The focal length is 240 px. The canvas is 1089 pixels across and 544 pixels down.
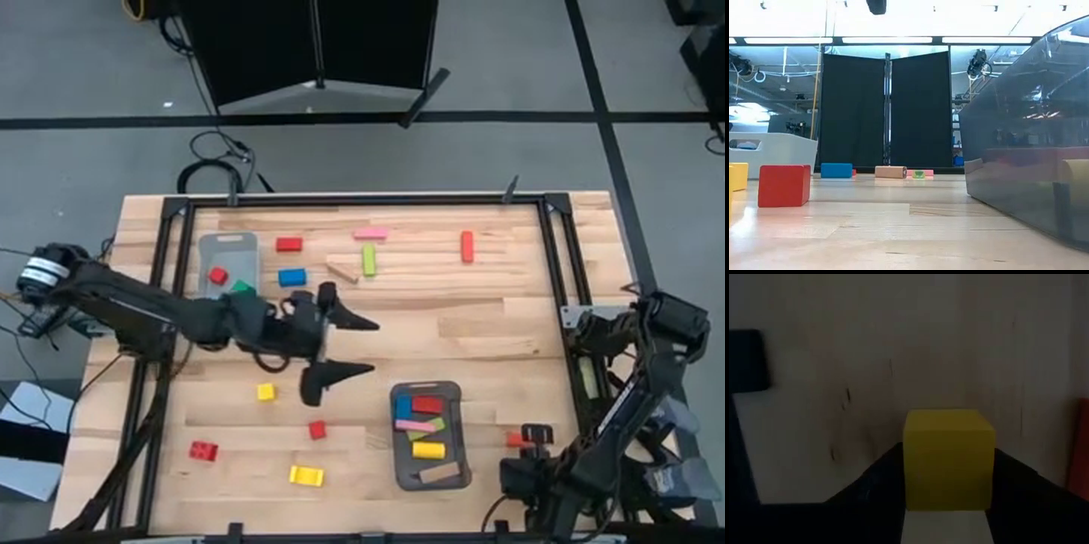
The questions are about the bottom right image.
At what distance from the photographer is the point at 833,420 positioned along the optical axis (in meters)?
0.11

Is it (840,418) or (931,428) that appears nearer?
(931,428)

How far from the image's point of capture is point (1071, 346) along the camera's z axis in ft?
0.31

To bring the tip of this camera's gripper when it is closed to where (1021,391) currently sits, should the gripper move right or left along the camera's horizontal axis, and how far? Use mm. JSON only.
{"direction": "right", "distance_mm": 32}

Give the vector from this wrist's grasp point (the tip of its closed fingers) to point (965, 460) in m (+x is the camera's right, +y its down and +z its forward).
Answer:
(0.002, -0.003, -0.031)

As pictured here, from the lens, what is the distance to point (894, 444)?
0.362 ft

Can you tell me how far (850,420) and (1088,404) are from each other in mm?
101

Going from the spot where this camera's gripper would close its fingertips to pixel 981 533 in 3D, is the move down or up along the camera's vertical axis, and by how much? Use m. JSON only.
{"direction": "down", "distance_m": 0.041}

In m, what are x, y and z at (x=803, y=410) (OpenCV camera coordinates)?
(-0.047, 0.001, 0.111)

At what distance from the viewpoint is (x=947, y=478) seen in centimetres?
7.9

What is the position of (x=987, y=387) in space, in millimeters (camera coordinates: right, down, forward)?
(33, -9, 102)

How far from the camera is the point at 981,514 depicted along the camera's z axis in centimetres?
11.3

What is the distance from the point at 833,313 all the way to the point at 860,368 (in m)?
0.03

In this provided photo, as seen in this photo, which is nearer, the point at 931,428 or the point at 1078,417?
the point at 931,428

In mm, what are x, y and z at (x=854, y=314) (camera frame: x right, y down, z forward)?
(-22, -39, 101)

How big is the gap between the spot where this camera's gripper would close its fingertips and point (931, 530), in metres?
0.04

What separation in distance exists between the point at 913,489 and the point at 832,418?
0.05m

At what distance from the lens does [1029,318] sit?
9.5 cm

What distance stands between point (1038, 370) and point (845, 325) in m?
0.08

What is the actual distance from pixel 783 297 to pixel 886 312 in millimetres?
43

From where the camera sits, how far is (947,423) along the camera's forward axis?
0.09m

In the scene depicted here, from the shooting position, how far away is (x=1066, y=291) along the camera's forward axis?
0.302 feet

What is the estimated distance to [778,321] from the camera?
0.10 metres

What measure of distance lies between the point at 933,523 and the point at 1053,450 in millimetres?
65
